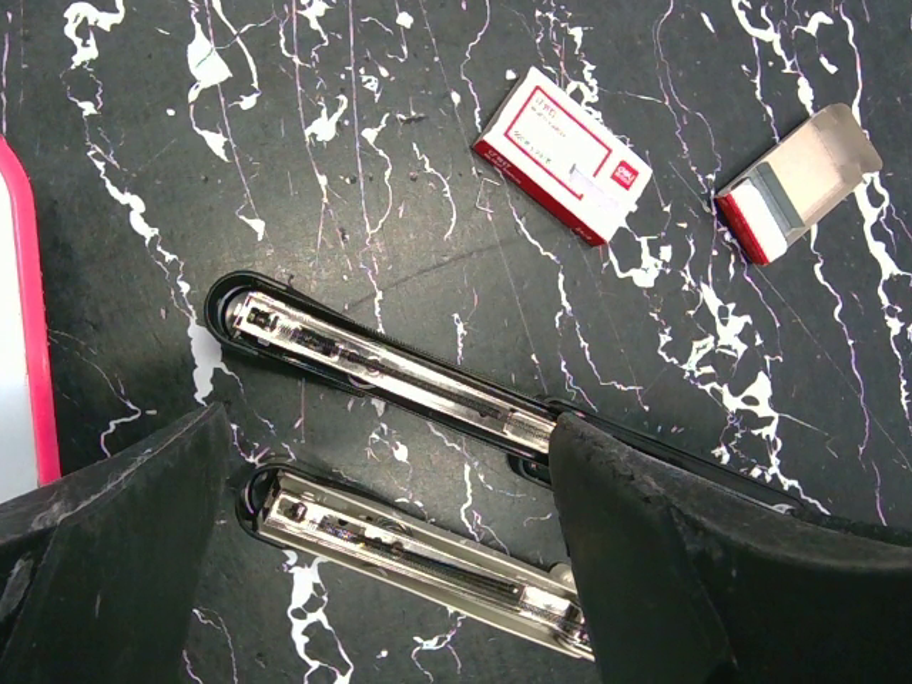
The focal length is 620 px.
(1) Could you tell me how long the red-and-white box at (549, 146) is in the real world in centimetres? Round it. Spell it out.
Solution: Seven centimetres.
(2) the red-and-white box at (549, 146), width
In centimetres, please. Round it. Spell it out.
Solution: Four centimetres.
